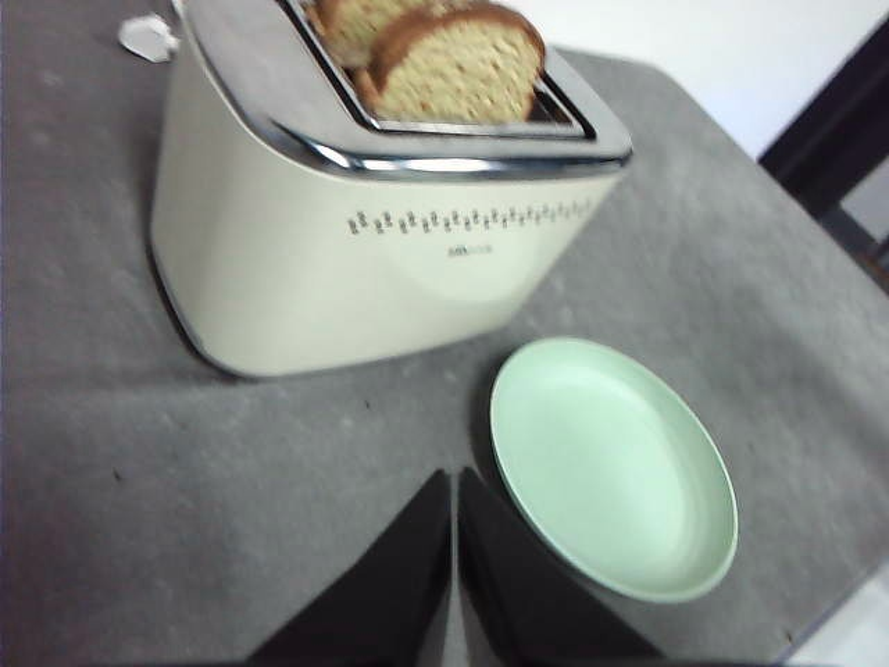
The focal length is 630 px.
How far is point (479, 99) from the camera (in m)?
0.34
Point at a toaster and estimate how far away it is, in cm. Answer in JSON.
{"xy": [349, 252], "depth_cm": 30.5}
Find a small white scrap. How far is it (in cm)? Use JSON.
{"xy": [146, 34], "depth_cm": 53.3}
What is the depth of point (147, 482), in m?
0.33
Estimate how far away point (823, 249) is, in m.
0.94
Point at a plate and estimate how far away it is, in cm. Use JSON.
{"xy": [610, 466], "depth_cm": 46.9}
